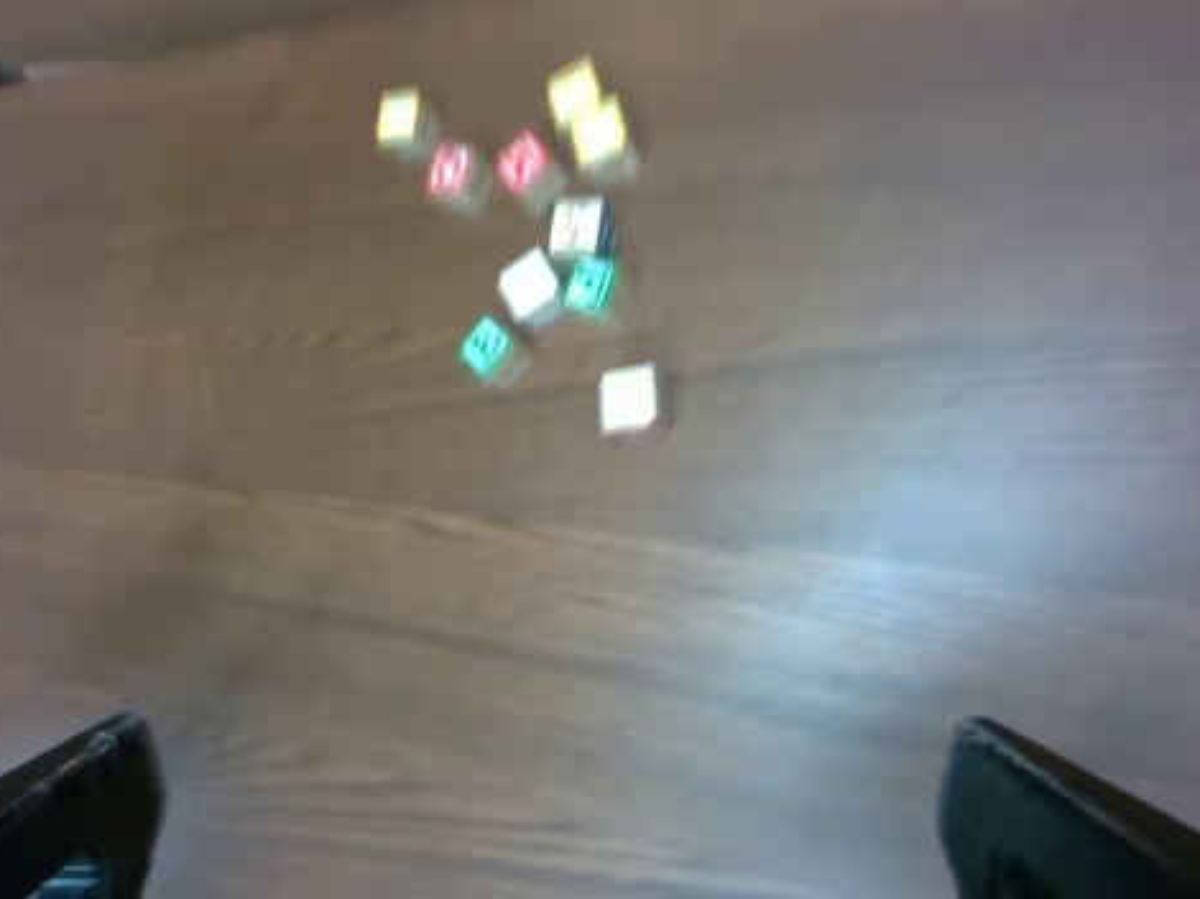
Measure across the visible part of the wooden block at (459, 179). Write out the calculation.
Actual span ~ 4.1 cm
Edges: (450, 208), (470, 147)
Span in pixels = sqrt((470 - 450)**2 + (208 - 147)**2) = 64 px
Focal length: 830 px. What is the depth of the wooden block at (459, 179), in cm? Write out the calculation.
Depth = focal length * actual span / span in pixels = 830 * 4.1 / 64 = 53.2 cm
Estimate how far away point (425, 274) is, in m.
0.566
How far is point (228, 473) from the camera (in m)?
0.612
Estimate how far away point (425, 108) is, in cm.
55.6
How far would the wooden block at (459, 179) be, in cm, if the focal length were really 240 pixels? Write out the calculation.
Depth = focal length * actual span / span in pixels = 240 * 4.1 / 64 = 15.4 cm
